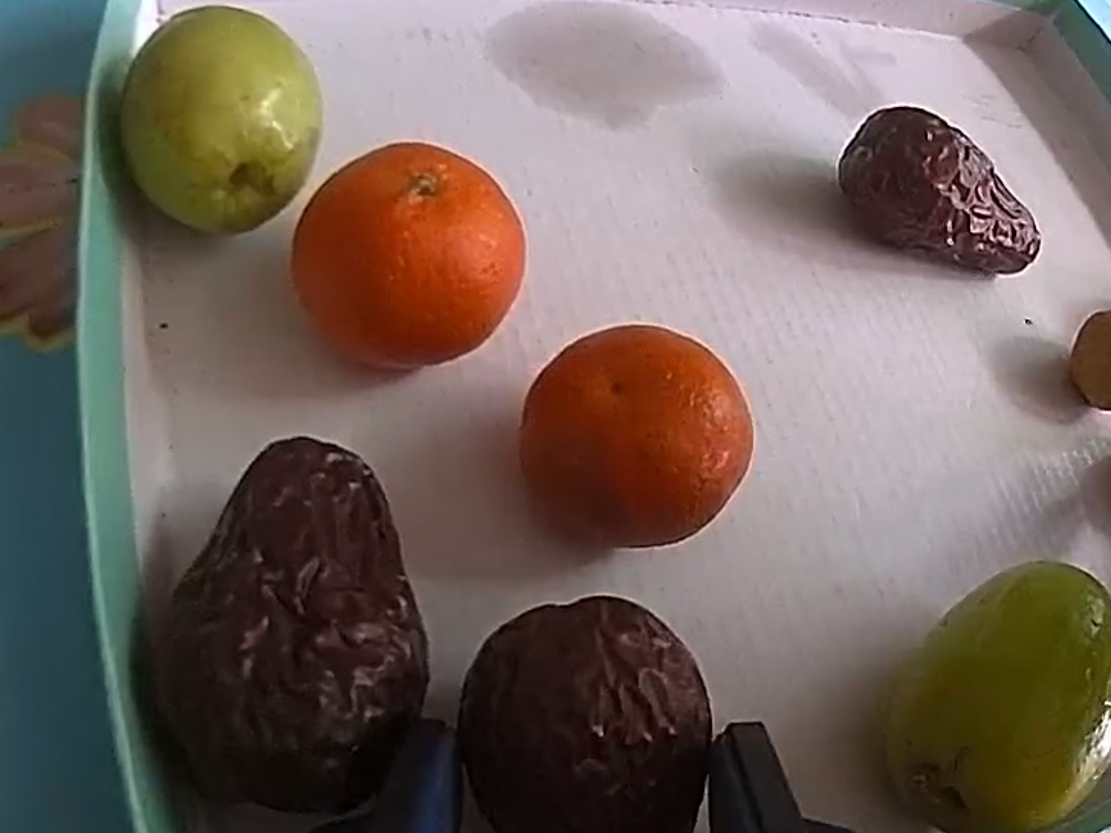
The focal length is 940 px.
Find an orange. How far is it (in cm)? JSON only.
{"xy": [407, 248], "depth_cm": 13.8}
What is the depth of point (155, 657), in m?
0.116
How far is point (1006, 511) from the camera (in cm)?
18.7
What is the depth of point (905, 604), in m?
0.170
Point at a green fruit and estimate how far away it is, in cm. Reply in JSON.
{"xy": [1010, 703], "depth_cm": 12.9}
